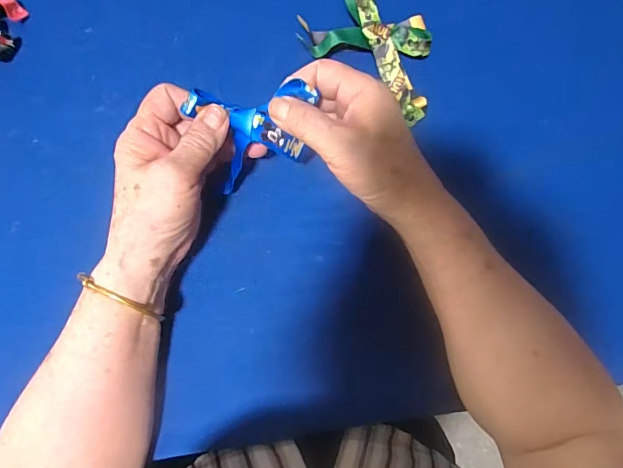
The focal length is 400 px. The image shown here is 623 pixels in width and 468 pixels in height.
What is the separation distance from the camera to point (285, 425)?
0.337 m

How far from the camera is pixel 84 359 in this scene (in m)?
0.266

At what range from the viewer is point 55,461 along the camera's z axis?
253 mm

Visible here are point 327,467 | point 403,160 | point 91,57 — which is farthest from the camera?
point 91,57

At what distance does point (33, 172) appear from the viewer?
0.351m

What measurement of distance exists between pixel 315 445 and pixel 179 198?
0.230m

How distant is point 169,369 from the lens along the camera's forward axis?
1.068 ft

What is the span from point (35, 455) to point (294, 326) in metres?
0.198

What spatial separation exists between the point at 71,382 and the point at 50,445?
0.134ft

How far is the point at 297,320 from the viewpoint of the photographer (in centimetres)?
34.8

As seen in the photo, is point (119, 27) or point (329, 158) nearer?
point (329, 158)

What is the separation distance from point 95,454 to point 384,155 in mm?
277

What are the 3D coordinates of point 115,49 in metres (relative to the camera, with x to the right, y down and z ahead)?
(-0.176, -0.164, 0.377)

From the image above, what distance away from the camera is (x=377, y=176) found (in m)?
0.269

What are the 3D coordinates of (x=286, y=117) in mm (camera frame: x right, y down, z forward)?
(-17, -80, 287)

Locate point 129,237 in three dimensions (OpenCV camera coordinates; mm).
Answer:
(-120, 3, 266)

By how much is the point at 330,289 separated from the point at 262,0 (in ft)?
0.948

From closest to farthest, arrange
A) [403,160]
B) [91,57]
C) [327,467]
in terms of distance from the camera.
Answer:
[403,160]
[327,467]
[91,57]

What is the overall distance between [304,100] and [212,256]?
0.150 meters

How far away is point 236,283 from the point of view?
343 mm

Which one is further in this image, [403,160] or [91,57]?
[91,57]

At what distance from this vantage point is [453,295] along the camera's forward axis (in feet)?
0.963
